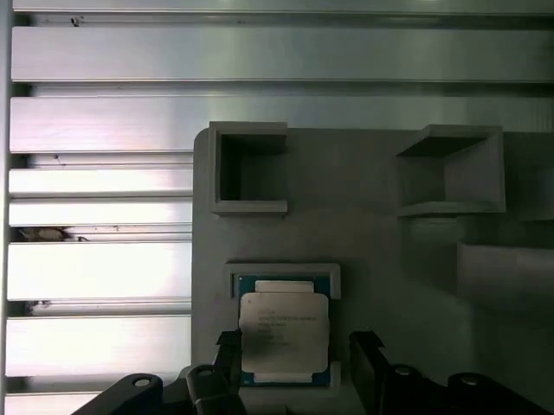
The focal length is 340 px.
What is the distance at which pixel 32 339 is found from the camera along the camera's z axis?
0.592 ft

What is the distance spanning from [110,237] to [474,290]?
0.634 feet

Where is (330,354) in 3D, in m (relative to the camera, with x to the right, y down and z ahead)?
(0.026, 0.071, 0.169)

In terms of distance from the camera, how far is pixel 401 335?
0.180 metres

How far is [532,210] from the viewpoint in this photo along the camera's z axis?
7.01 inches

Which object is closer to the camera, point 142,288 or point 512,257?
point 512,257

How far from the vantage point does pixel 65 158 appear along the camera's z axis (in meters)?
0.187

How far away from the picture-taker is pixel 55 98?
0.186m

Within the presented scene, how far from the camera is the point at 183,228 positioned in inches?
7.29

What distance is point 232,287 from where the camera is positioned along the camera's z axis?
16.8 centimetres

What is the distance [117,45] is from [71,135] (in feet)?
0.184

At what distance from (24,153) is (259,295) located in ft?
0.490

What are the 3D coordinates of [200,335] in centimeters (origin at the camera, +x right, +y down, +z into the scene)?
(-3.9, 6.4, 17.6)

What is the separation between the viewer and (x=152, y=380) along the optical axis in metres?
0.101

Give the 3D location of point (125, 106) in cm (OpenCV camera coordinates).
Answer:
(-8.3, -5.8, 18.7)

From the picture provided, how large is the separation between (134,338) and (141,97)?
131mm

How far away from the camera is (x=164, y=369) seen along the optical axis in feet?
0.595

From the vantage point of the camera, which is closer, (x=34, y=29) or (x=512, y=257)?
(x=512, y=257)

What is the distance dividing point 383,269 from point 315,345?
5.3cm

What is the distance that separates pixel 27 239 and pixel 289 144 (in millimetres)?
153

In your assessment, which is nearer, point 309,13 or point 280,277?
point 280,277
